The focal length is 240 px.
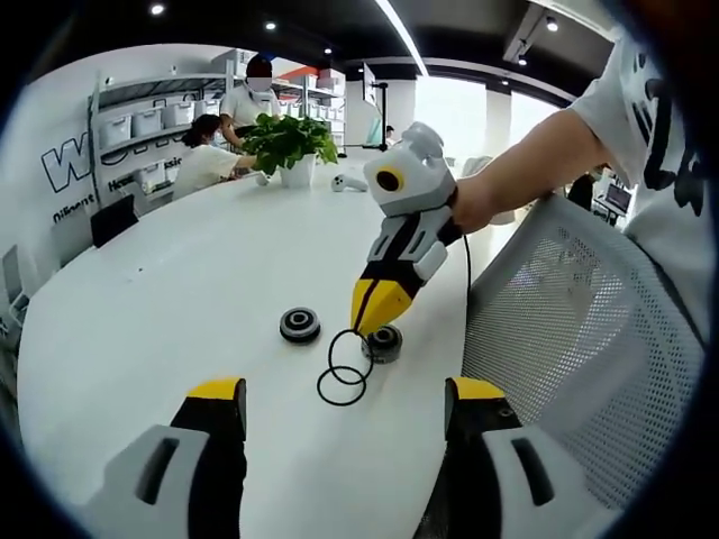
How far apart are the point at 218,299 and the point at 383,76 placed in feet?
19.197

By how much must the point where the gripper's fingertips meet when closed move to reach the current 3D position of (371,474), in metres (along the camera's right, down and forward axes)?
(0.008, 0.093, 0.017)

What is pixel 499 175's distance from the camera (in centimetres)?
22.6

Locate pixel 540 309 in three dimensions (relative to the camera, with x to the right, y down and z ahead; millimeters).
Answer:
(191, 36, 190)

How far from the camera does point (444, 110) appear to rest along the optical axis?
392.1cm

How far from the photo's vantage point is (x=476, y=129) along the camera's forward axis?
12.701 feet

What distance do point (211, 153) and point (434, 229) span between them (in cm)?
141.1

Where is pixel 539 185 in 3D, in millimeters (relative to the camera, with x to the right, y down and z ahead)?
(229, -110, 216)

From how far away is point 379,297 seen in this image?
0.180m

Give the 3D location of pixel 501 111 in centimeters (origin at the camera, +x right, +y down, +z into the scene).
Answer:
(309.0, -345.9, 347.0)

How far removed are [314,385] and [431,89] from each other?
567.7 cm

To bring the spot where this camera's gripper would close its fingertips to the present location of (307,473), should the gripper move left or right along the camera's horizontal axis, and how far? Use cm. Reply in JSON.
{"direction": "left", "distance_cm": 4.1}

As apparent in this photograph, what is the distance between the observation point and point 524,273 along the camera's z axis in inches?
9.54

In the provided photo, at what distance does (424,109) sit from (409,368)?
545.2 centimetres

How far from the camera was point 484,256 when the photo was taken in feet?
1.488

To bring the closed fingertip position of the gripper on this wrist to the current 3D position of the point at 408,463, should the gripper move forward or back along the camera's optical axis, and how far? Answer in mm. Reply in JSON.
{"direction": "forward", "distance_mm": 24}

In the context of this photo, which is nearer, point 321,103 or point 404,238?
point 404,238

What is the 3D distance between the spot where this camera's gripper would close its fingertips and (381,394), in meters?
0.096

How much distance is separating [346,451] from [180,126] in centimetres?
239.8

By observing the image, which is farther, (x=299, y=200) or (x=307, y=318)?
(x=299, y=200)

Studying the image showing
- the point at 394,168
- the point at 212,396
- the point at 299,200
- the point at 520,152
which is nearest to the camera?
the point at 212,396

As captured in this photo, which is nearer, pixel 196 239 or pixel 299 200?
pixel 196 239

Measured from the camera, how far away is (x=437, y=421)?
6.65 inches

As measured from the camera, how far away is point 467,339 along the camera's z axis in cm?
26.7

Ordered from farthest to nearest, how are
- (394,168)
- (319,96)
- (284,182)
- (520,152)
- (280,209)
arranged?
1. (319,96)
2. (284,182)
3. (280,209)
4. (520,152)
5. (394,168)

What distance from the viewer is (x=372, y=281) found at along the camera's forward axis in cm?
20.3

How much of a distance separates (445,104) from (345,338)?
5.474 meters
